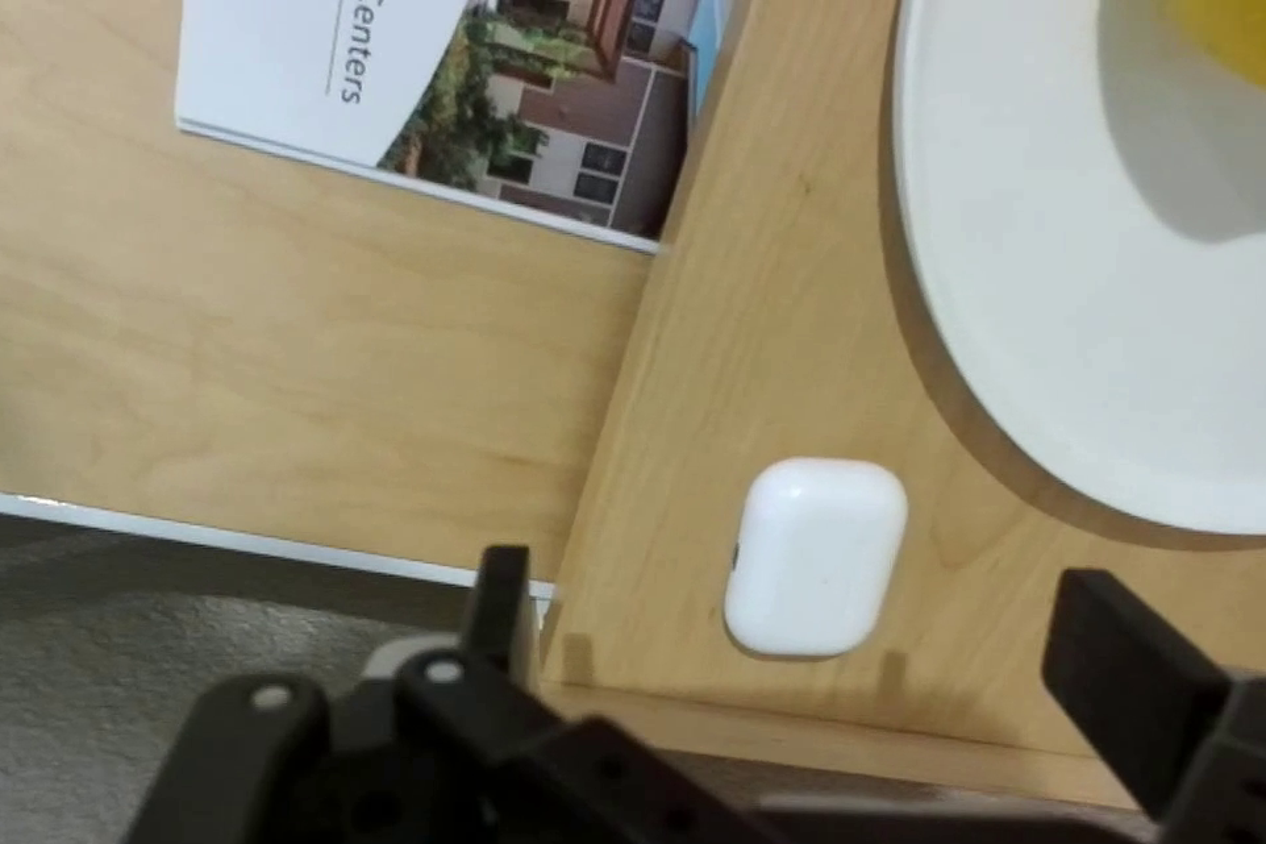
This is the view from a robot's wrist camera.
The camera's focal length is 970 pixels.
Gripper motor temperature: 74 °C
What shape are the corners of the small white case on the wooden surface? Rounded
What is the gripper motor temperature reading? 74 °C
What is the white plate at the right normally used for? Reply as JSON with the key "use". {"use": "holding or serving food"}
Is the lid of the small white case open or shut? The lid of the white case is shut.
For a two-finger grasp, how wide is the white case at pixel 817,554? 43 mm
